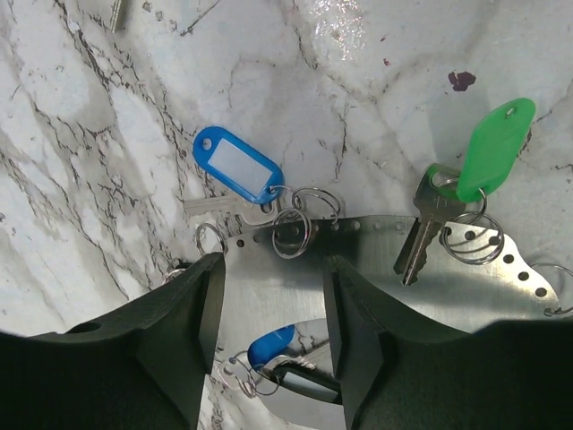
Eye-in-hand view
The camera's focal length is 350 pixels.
How far do the fingertips need to slide left or right to match up with the green tag?
[A] right: 7.8 cm
[B] left: 7.8 cm
A
Left or right of the gripper: the blue-tagged key near [226, 157]?
[A] right
[B] left
B
